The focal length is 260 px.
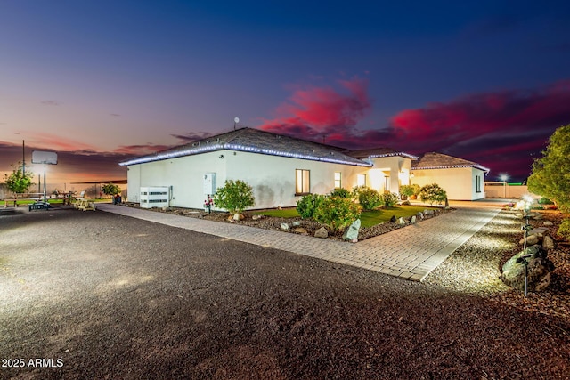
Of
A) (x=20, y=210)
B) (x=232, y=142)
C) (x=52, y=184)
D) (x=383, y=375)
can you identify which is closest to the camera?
(x=383, y=375)

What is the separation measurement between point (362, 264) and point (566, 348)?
2802 millimetres

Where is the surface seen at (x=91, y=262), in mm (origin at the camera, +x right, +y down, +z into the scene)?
(-3713, 1400, 4984)

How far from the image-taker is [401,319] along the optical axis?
2900mm

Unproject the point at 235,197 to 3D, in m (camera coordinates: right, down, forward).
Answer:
(-2.01, 0.29, 10.55)

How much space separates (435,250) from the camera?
6.07 metres

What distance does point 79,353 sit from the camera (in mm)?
2273

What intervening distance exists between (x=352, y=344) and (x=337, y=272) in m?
2.11

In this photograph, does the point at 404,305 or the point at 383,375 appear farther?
the point at 404,305

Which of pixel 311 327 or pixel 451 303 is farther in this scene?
pixel 451 303

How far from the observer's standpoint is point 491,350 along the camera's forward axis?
2.35m

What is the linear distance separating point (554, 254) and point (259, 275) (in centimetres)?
606

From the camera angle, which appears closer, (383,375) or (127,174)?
(383,375)

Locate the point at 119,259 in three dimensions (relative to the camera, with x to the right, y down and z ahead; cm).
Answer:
(-332, 140, 523)

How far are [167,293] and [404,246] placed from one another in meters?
5.30

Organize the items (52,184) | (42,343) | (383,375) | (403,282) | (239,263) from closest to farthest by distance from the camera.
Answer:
(383,375)
(42,343)
(403,282)
(239,263)
(52,184)

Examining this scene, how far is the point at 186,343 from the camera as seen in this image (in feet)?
7.91

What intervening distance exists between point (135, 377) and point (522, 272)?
4.95m

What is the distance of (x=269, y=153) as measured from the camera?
43.8 feet

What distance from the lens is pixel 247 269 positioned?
464 centimetres

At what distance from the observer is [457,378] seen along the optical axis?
2006 millimetres

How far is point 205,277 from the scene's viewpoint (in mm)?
4215

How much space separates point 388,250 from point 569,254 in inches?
137
